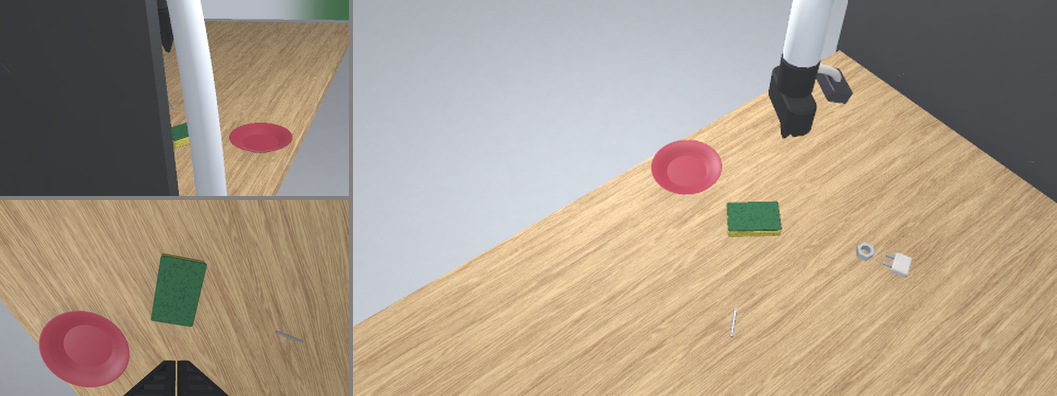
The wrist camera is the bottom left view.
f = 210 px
### whats the distance gripper tips -> the plate
Tell me briefly.
348 mm from the fingertips.

### Along the approach axis only, how far from the fingertips to the driver bit? Tell me briefly.
269 mm or so.

### To grab the driver bit, do I steer left or right? Tell me briefly.
Going by the photo, right.

